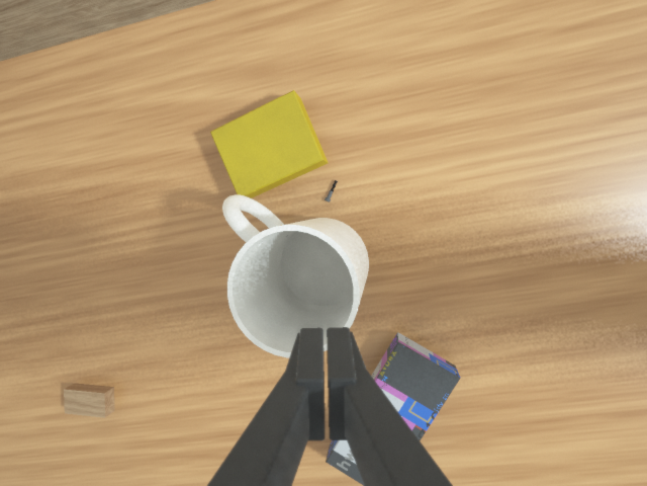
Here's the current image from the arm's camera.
Does the mug @ (292,275) lie beyond 660 mm of the camera? Return a boolean. false
what depth is the box @ (408,390) at
Roughly is fine. ~307 mm
Tell me the distance from the viewpoint to the block @ (269,146). Roughly is fine. ~304 mm
How far away does the bolt @ (331,192) sit from the point where this was shot? Roughly is fine. ~323 mm
distance camera the spot at pixel (607,116)
Roughly is fine. ~293 mm
depth of the spot at pixel (337,209)
Roughly is fine. ~328 mm
